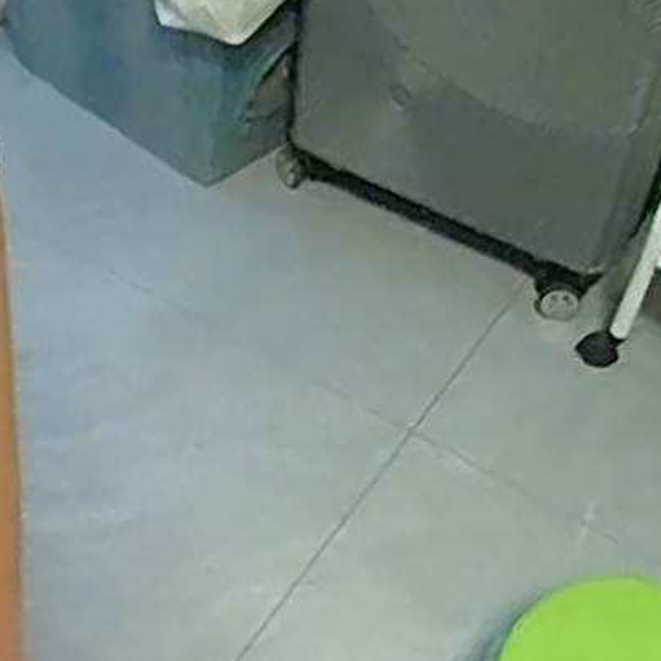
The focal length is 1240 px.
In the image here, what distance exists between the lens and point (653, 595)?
1.093 m

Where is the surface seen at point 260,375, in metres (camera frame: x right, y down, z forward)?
(-0.090, 0.057, 1.603)

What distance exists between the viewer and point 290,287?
165.6cm

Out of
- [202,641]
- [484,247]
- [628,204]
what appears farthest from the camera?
[484,247]

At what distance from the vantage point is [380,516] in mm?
1413

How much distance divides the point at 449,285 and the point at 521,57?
31.7cm

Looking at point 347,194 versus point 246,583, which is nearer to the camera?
point 246,583

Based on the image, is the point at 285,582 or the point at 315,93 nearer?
the point at 285,582

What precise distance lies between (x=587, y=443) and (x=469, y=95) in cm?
44.8

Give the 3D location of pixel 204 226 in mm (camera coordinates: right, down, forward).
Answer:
(-177, -147, 1742)

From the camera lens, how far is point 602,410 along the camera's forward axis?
150.7 cm

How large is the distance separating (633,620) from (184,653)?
44.3 centimetres

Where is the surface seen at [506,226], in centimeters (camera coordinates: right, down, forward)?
(22.8, -13.6, 161.0)

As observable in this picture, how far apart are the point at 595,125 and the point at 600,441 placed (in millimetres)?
372

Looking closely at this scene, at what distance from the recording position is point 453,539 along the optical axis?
1.378m

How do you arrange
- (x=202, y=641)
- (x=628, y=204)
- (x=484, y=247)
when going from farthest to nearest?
(x=484, y=247) → (x=628, y=204) → (x=202, y=641)

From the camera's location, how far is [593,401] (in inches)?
59.94

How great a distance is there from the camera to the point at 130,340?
1.691m

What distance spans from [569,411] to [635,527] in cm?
19.5

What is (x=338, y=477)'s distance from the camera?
57.17 inches

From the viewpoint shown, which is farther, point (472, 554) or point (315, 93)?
point (315, 93)

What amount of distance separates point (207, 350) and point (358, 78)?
16.18 inches

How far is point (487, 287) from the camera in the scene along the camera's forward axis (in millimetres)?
1638
